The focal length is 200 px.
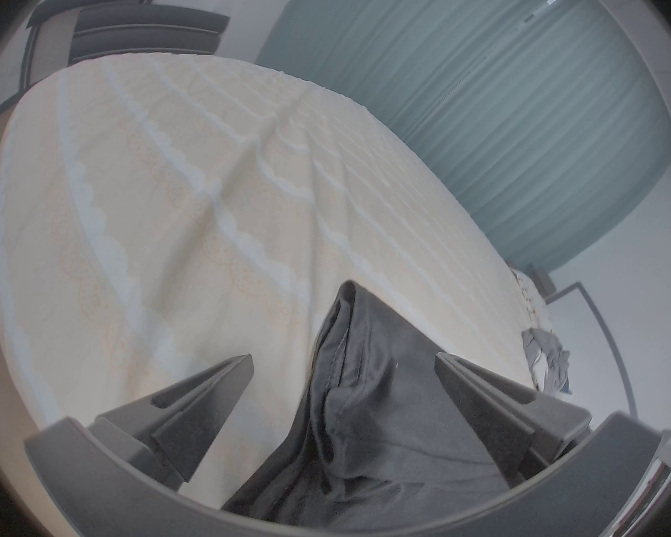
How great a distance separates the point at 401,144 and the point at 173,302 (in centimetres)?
108.3

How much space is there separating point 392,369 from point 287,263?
11.0 cm

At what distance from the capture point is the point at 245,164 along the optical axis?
158 mm

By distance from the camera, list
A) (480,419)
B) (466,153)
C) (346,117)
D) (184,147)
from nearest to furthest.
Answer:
(480,419) → (184,147) → (346,117) → (466,153)

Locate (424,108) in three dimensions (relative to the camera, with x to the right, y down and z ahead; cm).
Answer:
(62.6, -113.2, 107.4)

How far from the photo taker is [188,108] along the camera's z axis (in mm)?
152

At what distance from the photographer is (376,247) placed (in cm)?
21.5

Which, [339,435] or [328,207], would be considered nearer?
[339,435]

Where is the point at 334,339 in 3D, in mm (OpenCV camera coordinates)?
(-1, 46, 125)

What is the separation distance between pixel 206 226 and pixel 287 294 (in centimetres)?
6.9

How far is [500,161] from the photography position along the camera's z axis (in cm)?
104.4

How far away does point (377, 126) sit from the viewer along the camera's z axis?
2.508 feet

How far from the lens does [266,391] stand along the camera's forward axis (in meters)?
0.091

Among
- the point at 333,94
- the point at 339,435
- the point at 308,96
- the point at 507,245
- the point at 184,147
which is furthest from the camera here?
the point at 507,245

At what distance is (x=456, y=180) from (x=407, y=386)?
160.3cm

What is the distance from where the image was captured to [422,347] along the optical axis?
0.561 feet

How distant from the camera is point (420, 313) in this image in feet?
0.666

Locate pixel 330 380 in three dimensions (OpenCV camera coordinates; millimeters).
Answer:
(-3, 67, 110)

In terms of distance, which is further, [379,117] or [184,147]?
[379,117]

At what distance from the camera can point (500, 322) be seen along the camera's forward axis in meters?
0.384

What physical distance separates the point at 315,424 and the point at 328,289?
89 mm

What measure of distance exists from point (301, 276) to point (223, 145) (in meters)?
0.150

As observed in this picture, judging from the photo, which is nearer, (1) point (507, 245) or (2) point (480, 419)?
(2) point (480, 419)
